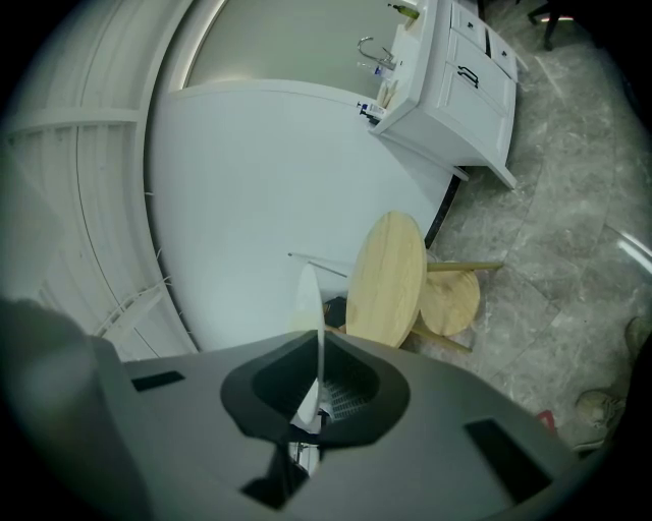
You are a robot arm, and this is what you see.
the table at column 387, row 277 further from lens than the spot at pixel column 293, row 166
No.

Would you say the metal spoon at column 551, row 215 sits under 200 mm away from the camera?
This photo doesn't show any metal spoon.

